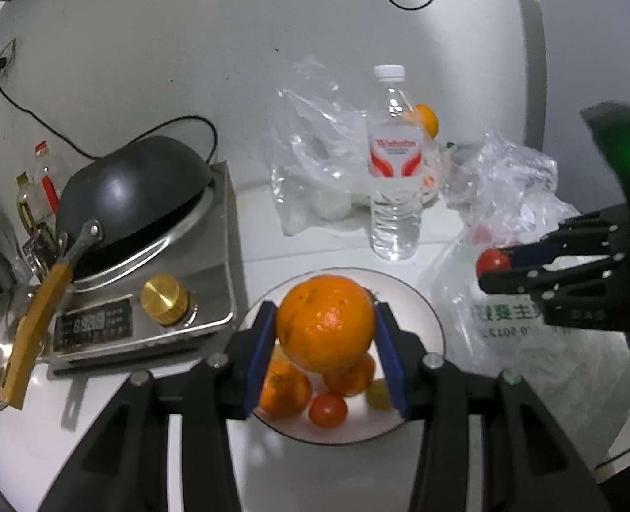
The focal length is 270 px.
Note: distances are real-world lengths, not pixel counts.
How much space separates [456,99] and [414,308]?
0.65 metres

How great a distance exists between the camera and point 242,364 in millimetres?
82

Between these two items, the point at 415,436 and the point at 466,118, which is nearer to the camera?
the point at 415,436

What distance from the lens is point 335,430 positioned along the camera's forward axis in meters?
0.16

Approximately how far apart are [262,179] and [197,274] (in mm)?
409

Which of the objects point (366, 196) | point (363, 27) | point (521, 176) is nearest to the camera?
point (521, 176)

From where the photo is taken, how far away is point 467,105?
1.940ft

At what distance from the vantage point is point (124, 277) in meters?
0.24

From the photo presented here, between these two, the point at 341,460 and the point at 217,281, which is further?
the point at 217,281

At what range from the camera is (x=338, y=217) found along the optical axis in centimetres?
41.6

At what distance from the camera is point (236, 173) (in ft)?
1.87

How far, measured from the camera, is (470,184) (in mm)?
344

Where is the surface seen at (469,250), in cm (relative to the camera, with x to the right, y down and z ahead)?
(18.4, -0.4, 28.5)

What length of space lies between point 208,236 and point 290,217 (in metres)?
0.15

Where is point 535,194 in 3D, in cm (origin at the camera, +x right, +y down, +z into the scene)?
(29.8, -7.9, 27.0)

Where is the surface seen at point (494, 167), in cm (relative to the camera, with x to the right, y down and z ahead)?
(22.7, -10.9, 27.5)

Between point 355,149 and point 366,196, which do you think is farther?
point 366,196

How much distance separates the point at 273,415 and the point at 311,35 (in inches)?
24.91

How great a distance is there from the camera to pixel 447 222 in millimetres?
381

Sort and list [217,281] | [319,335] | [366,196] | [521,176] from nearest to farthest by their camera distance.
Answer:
[319,335], [217,281], [521,176], [366,196]

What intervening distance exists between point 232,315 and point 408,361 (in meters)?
0.16

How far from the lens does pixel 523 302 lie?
235 millimetres

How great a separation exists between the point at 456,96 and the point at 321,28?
1.340 ft
